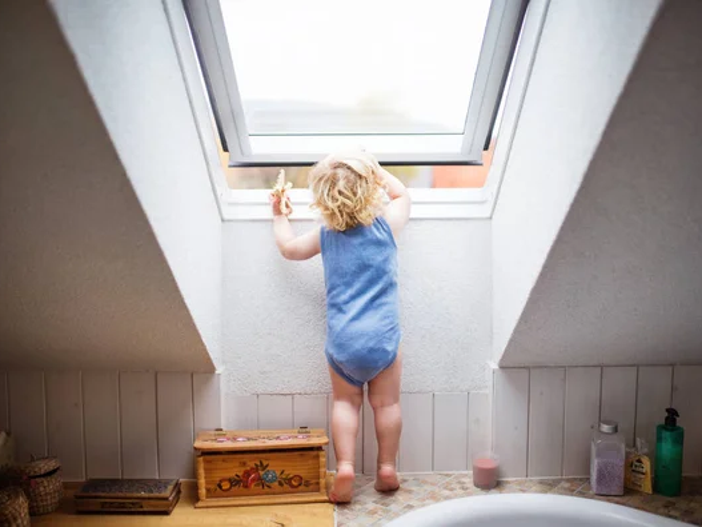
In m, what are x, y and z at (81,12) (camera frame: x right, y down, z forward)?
(-0.43, -0.40, 1.09)

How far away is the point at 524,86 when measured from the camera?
5.59 ft

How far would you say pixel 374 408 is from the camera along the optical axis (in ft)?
6.50

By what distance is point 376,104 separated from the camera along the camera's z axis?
1971 mm

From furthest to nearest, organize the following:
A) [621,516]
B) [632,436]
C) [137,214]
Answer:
1. [632,436]
2. [621,516]
3. [137,214]

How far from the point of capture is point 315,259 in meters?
2.06

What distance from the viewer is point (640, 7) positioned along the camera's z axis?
3.69ft

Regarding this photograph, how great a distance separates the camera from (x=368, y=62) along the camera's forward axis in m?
1.87

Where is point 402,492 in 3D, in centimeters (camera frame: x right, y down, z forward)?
(15, 68, 199)

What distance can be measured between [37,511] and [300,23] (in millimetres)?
1505

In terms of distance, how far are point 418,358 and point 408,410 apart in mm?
166

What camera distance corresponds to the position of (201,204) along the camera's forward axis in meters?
1.84

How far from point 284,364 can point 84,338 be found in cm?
58

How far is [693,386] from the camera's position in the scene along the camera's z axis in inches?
82.7

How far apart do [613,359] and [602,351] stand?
0.22ft

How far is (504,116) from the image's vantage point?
1890mm

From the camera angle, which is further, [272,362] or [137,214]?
[272,362]

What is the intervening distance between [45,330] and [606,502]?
5.33ft

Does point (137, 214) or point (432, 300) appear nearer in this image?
point (137, 214)

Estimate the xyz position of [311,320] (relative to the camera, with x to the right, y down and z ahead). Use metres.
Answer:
(-0.12, 0.18, 2.08)

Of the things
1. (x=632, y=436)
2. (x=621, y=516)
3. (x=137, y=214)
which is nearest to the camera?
(x=137, y=214)

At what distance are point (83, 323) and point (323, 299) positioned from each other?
26.7 inches
